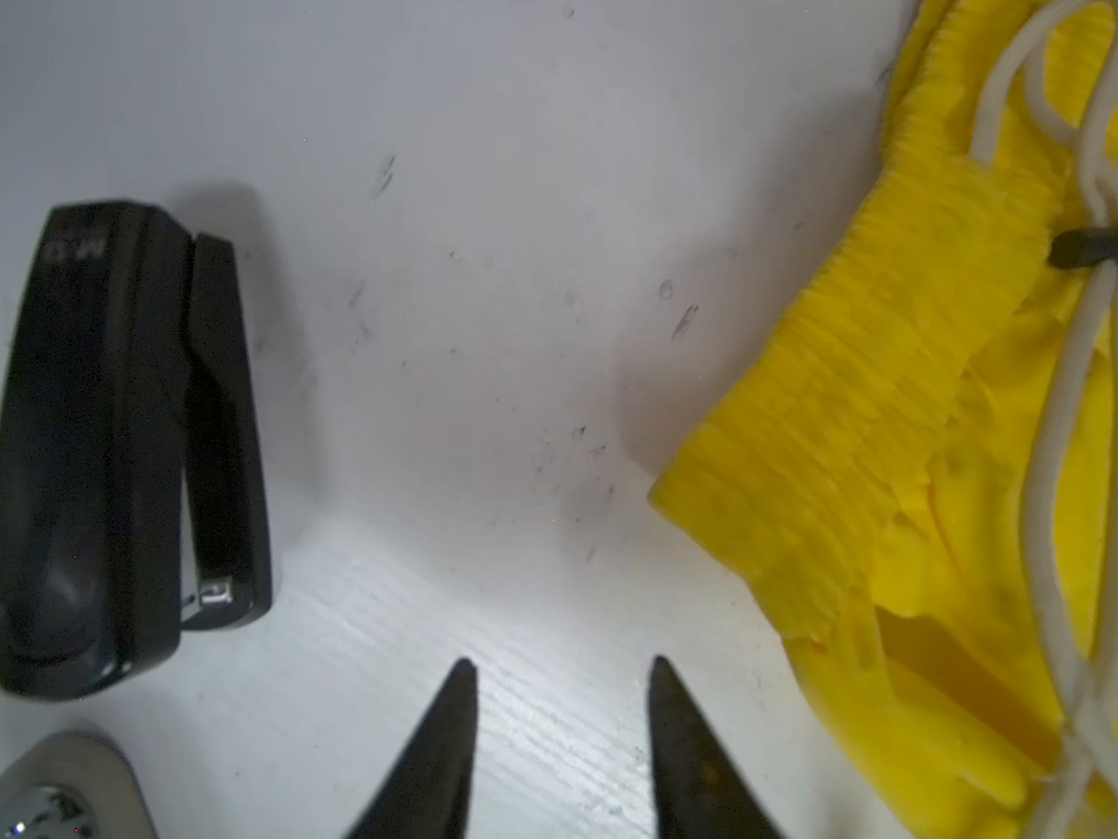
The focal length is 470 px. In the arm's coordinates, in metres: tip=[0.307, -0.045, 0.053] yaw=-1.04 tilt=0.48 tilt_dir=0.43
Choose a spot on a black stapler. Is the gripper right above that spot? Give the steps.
Black stapler: at (122, 450)
Spot straight below the gripper: (546, 594)
Gap right in the image ≈ -0.088 m
Gap up in the image ≈ 0.044 m
Image right, in the arm's axes = (cos(yaw), sin(yaw)) = (cos(-1.04), sin(-1.04)) = (0.506, -0.862)
Image up, in the arm's axes = (-sin(yaw), cos(yaw)) = (0.862, 0.506)
Move = gap right × image right + gap up × image up = -0.088 × (0.506, -0.862) + 0.044 × (0.862, 0.506) = (-0.007, 0.098) m
Goal = tip + move = (0.307, -0.045) + (-0.007, 0.098) = (0.300, 0.053) m
Distance to move = √((-0.007)² + 0.098²) = 0.098 m
Lined up (within 0.02 m)? 0.098 ≥ 0.02, so no
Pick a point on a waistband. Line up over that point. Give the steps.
Waistband: at (870, 377)
Spot straight below the gripper: (546, 594)
Gap right in the image ≈ 0.074 m
Gap up in the image ≈ 0.057 m
Image right, in the arm's axes = (cos(yaw), sin(yaw)) = (cos(-1.04), sin(-1.04)) = (0.506, -0.862)
Image up, in the arm's axes = (-sin(yaw), cos(yaw)) = (0.862, 0.506)
Move = gap right × image right + gap up × image up = 0.074 × (0.506, -0.862) + 0.057 × (0.862, 0.506) = (0.087, -0.035) m
Goal = tip + move = (0.307, -0.045) + (0.087, -0.035) = (0.394, -0.080) m
Distance to move = √(0.087² + (-0.035)²) = 0.094 m
Already lined up (within 0.02 m)? 0.094 ≥ 0.02, so no
